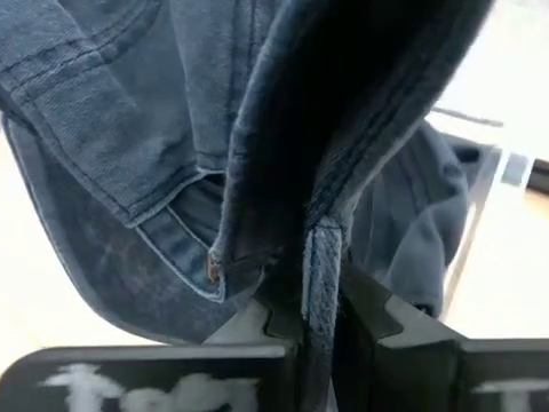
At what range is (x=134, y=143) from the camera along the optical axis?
14.7cm

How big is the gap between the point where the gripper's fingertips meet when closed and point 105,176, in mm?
91

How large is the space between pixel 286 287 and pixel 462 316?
10.05 inches

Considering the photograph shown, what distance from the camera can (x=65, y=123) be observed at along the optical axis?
0.14 metres

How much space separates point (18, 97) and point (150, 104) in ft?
0.15

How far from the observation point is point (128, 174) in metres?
0.15

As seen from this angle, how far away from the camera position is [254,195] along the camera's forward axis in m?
0.10

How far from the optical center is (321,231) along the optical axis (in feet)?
0.23

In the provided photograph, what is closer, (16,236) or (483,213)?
(483,213)

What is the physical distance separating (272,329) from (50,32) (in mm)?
142

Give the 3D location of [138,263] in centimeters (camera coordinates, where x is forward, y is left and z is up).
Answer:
(16.5, 6.0, -2.6)

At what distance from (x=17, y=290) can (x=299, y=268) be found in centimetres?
50.2

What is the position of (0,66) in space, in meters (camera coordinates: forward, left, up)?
(0.136, 0.100, 0.051)

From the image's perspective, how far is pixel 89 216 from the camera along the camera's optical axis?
162 mm

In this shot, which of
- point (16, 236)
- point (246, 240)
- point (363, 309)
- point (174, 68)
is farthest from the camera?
point (16, 236)

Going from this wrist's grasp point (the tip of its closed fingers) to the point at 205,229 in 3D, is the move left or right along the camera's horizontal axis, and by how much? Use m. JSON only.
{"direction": "left", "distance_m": 0.041}

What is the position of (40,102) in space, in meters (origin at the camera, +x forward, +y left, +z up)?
(0.138, 0.087, 0.038)

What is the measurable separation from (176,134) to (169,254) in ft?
0.16

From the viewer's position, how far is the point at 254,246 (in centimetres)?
10.7

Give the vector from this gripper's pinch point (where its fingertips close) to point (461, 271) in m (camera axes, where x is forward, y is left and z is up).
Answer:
(0.180, -0.135, -0.034)

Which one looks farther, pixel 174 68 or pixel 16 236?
pixel 16 236

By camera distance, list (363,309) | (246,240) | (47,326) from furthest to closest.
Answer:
(47,326) > (246,240) > (363,309)

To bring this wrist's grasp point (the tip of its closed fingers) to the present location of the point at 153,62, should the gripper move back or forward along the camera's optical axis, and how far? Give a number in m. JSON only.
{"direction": "forward", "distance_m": 0.036}

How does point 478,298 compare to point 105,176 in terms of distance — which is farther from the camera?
point 478,298

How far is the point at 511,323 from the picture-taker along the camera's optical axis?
267mm

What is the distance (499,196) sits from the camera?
29.4 cm

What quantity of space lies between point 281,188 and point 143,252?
0.304 ft
